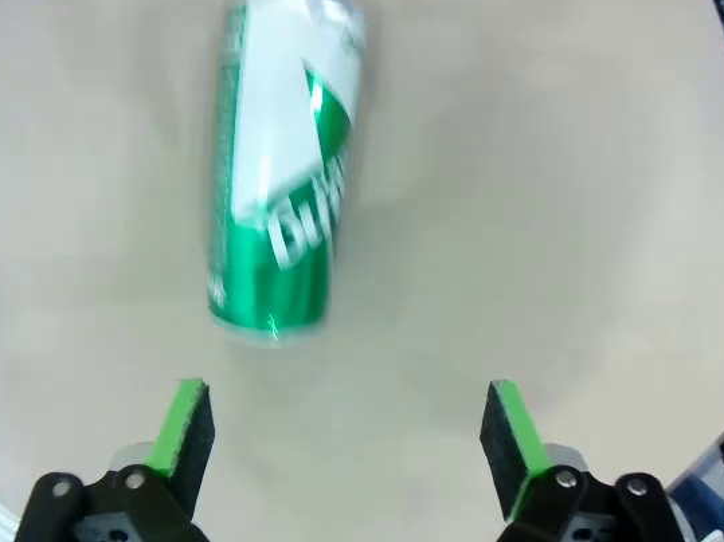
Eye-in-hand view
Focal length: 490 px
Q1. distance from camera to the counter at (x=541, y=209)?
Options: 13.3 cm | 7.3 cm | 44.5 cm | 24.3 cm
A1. 24.3 cm

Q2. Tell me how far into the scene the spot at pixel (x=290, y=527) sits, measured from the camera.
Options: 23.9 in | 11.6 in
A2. 11.6 in

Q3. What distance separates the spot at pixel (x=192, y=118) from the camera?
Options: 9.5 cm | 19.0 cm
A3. 19.0 cm

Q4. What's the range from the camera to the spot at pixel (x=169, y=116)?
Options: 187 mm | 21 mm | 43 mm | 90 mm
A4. 187 mm

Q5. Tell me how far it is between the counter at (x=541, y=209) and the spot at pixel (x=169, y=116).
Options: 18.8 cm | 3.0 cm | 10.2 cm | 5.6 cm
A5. 18.8 cm

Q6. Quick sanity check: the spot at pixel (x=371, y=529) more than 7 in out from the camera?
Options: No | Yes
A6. Yes

